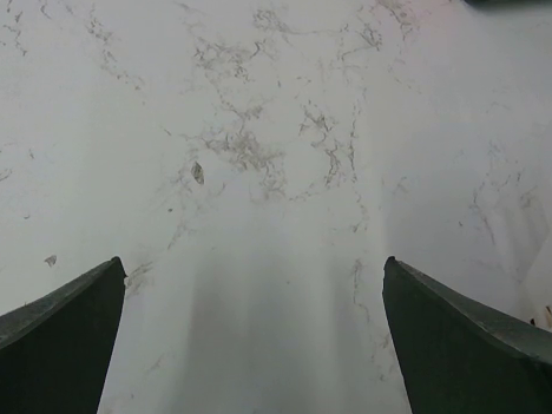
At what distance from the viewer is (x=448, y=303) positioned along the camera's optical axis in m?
0.106

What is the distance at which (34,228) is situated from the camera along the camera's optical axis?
0.214m

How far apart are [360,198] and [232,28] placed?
0.139 m

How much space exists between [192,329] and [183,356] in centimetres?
1.2

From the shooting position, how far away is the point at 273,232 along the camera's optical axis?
22.0 centimetres

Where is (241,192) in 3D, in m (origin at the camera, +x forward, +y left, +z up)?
(0.230, 0.018, 0.007)

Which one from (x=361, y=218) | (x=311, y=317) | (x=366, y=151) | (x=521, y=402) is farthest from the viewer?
(x=366, y=151)

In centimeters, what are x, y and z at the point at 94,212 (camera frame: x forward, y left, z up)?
(22.0, 8.8, -0.3)

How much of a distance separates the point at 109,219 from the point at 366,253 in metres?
0.123

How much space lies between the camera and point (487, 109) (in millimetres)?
266

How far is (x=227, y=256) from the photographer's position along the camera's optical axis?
213mm

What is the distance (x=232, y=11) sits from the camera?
29.6 cm

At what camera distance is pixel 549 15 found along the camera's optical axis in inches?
12.19

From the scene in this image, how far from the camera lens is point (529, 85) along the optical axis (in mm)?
277

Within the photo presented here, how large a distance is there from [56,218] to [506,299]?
0.698 ft

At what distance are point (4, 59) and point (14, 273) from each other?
0.140 meters

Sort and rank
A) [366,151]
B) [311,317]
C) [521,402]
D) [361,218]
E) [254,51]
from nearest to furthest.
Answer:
[521,402] → [311,317] → [361,218] → [366,151] → [254,51]

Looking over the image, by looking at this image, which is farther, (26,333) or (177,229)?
(177,229)

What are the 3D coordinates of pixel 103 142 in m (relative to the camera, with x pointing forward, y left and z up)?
(0.240, 0.091, 0.034)

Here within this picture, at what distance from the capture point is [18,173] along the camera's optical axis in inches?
8.98

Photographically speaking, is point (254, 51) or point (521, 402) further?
point (254, 51)

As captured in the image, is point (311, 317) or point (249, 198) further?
point (249, 198)

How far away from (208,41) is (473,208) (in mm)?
180
